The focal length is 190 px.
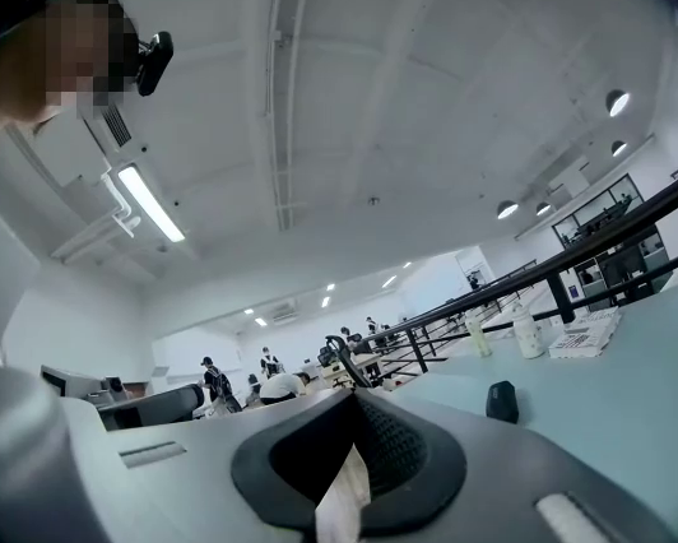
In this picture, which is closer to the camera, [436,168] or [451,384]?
[451,384]

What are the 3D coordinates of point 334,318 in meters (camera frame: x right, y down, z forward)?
(-0.149, 1.440, 5.856)

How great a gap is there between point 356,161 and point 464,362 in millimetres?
3196

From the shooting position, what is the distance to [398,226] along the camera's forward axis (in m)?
4.187

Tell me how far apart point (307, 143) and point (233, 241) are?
7.180ft

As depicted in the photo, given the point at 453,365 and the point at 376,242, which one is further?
the point at 376,242

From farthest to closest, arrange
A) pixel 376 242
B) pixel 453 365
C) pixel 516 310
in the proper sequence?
pixel 376 242 → pixel 453 365 → pixel 516 310

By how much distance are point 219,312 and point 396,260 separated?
355.2 centimetres

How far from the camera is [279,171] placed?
8.404 feet

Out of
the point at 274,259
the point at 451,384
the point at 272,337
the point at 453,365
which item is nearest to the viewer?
the point at 451,384

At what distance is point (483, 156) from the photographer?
11.148 feet

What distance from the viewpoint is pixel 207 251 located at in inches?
130.14

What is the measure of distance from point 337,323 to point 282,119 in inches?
204.23

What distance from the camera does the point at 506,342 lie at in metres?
0.689

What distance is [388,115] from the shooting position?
234.3 centimetres

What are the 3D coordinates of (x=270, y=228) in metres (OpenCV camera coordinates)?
(-1.298, -0.822, 3.597)

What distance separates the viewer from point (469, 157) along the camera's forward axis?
11.183 ft

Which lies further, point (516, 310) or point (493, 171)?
point (493, 171)

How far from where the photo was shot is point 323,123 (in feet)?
7.382

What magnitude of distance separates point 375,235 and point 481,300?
3.190 metres

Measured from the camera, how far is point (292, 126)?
6.544 ft

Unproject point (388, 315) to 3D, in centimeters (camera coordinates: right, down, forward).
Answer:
(161.6, 144.6, 610.8)

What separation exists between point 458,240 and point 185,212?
567.9 cm
